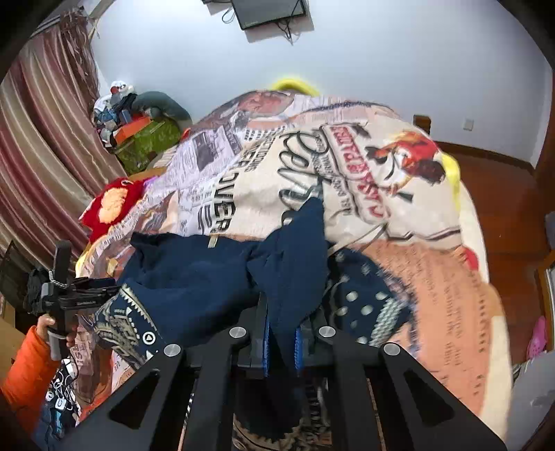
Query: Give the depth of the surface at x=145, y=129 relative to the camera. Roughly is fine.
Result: approx. 123 cm
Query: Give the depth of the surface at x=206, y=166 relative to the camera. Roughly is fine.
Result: approx. 54 cm
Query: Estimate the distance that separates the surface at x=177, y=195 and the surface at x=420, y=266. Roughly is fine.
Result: approx. 47 cm
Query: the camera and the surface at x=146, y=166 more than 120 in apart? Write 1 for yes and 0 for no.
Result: 0
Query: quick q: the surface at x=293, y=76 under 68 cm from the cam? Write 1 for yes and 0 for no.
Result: 0
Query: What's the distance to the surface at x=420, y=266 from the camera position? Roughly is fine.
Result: approx. 19 cm
